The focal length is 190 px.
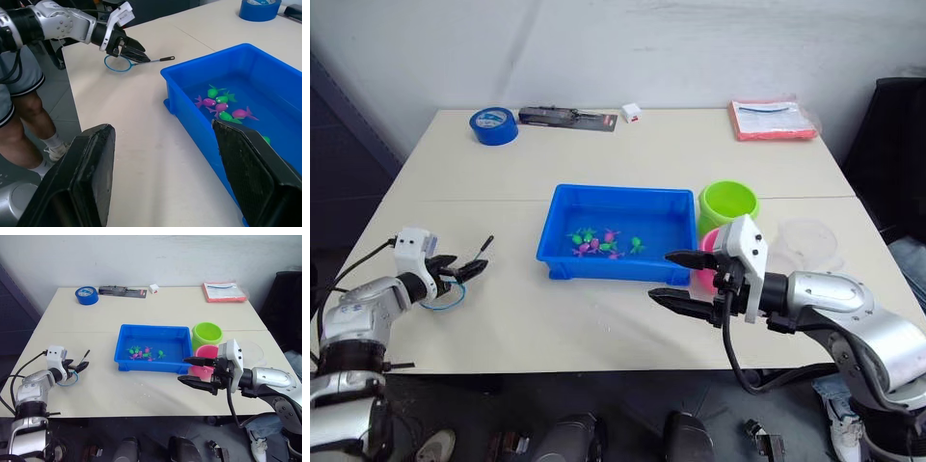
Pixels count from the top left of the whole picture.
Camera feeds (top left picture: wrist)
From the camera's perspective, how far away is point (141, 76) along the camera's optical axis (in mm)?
459

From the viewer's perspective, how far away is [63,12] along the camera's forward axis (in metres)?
0.339

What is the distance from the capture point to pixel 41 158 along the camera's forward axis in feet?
3.007

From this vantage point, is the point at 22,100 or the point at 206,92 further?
the point at 22,100

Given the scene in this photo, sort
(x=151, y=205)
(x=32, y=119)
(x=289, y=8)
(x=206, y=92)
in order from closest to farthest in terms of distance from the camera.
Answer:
(x=151, y=205) < (x=206, y=92) < (x=289, y=8) < (x=32, y=119)

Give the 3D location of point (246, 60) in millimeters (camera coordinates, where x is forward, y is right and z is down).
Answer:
(372, 192, -102)

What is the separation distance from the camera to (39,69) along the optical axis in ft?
2.624

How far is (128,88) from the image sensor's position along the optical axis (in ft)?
1.436

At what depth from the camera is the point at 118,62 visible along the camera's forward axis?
0.520 meters

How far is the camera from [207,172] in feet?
0.896

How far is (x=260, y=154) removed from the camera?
0.203ft

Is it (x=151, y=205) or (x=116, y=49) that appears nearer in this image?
(x=151, y=205)

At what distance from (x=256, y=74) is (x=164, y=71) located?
0.189 m

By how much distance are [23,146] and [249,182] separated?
3.226 ft

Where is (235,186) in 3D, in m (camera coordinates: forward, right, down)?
(0.076, 0.035, 0.031)

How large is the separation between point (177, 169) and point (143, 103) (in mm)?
164

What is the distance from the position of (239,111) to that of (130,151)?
199 millimetres
